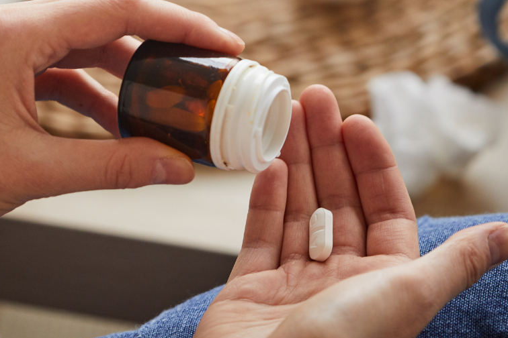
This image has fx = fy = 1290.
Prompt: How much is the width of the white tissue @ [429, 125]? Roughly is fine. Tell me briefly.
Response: 0.06m, roughly.

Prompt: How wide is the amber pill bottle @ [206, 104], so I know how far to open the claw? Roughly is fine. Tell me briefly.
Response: 0.04m, roughly.

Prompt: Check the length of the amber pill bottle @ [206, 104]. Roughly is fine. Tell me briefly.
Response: It's 0.06m long.

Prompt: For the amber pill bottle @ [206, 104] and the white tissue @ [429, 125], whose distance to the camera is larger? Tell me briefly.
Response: The white tissue, I'd say.

